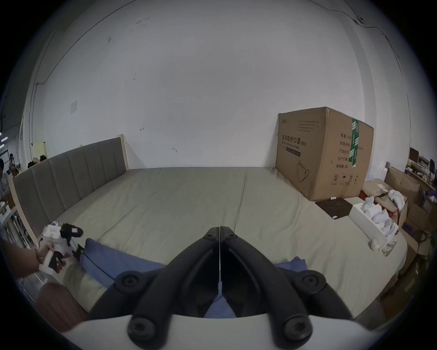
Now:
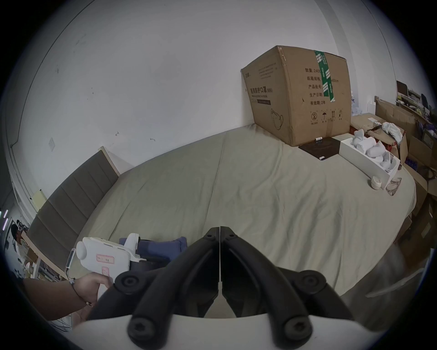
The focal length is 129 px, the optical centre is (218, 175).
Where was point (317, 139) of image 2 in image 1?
[331, 198]
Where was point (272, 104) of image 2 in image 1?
[302, 156]
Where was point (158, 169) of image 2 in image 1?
[173, 181]
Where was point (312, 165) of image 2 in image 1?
[325, 222]
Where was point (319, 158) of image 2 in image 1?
[332, 217]
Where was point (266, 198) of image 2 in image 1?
[286, 245]
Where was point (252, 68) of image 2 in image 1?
[292, 117]
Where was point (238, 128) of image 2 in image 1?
[259, 167]
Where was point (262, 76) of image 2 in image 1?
[300, 128]
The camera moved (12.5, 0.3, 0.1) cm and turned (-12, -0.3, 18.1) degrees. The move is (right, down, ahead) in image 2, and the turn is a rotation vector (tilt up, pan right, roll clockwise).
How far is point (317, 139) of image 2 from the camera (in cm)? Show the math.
Match in image 1: (331, 198)
Lens distortion: too large to triangulate
Depth ≈ 54.9 cm
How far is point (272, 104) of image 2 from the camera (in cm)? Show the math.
Match in image 1: (302, 156)
Lens distortion: too large to triangulate
Depth ≈ 62.2 cm
